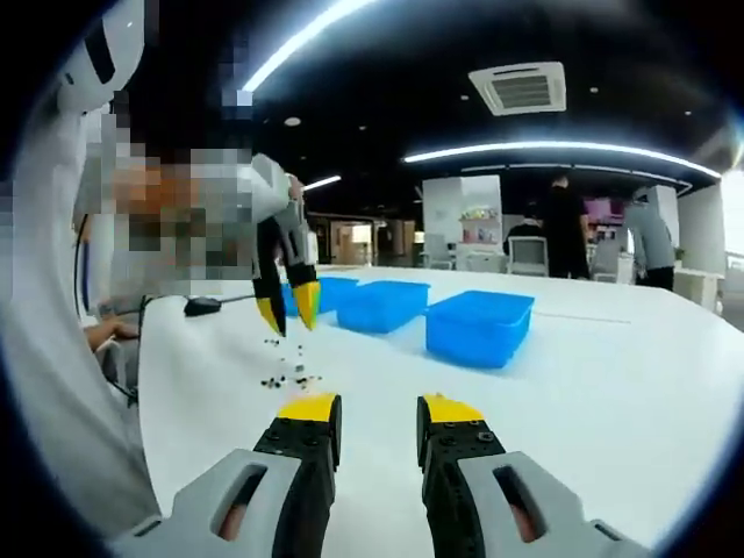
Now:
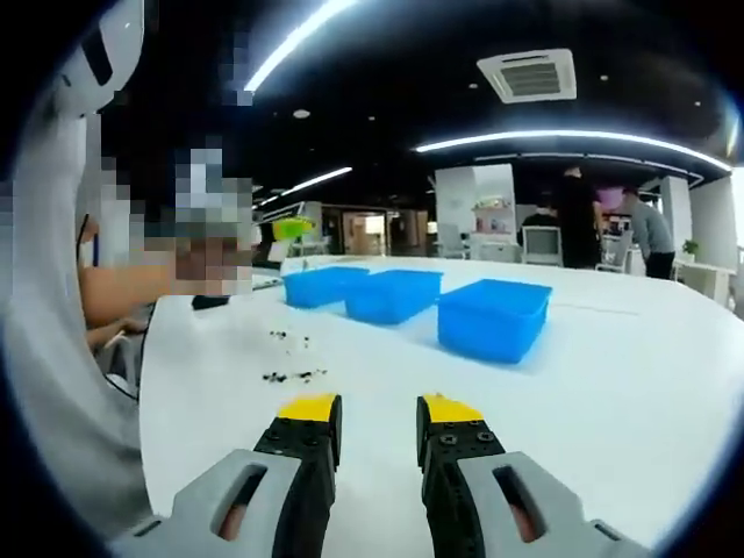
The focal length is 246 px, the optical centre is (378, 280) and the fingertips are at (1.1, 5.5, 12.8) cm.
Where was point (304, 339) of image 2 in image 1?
[298, 347]
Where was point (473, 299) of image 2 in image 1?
[459, 309]
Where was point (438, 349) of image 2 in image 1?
[427, 357]
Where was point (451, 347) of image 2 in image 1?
[439, 355]
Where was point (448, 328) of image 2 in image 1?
[435, 337]
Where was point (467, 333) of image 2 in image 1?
[455, 342]
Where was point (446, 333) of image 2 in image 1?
[434, 342]
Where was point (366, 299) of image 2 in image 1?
[356, 309]
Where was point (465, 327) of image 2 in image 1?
[452, 336]
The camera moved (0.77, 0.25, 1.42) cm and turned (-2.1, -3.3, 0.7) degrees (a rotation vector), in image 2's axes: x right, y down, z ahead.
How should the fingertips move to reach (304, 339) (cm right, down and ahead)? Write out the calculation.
Same point in image 1: (298, 347)
Lens distortion: too large to triangulate
Estimated depth: about 31.0 cm
Right of the camera: about -9.9 cm
Down from the camera: about 7.8 cm
From the fingertips = (right, down, depth) - fingertips = (-9.9, 7.8, 31.0) - (1.1, 5.5, 12.8) = (-11.0, 2.3, 18.2) cm
Would the fingertips close on that exact spot? no
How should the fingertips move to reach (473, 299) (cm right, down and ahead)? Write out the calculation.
Same point in image 1: (459, 309)
Lens distortion: small
Without the rotation = (459, 309) rotated by (2.1, 3.3, -0.7) degrees = (475, 299)
Disparity in x = 475 - 473 = 2 px, too small to triangulate
Estimated depth: about 34.7 cm
Right of the camera: about 14.2 cm
Down from the camera: about 2.8 cm
From the fingertips = (right, down, depth) - fingertips = (14.2, 2.8, 34.7) - (1.1, 5.5, 12.8) = (13.1, -2.7, 21.9) cm
Would the fingertips close on that exact spot? no
